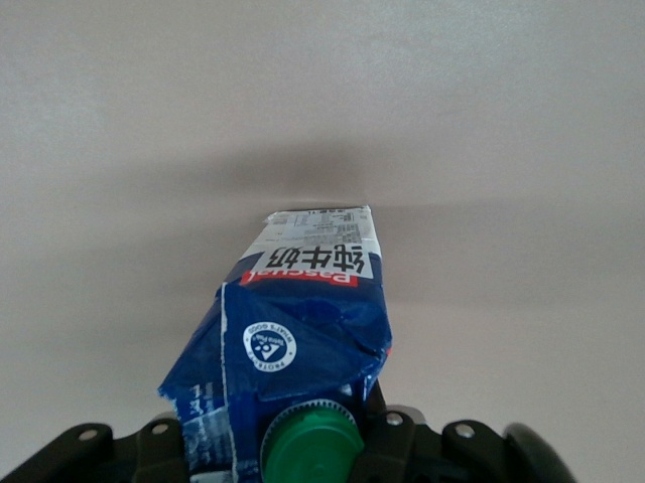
Distance from camera to the green cap at [310, 439]: does it exceed 200 mm? Return a boolean.
Answer: False
What's the 3D distance the spot at [317, 312] to the green cap at [310, 439]? Use a full sentence.
Answer: The 3D distance between the spot at [317, 312] and the green cap at [310, 439] comes to 42 mm.
Range to the spot at [28, 186]? Use a full sentence.
Answer: The distance from the camera to the spot at [28, 186] is 305 mm.
Estimate how far from the lens the spot at [367, 308] is. Use a full sentence.
Answer: The distance from the camera to the spot at [367, 308] is 138 mm.
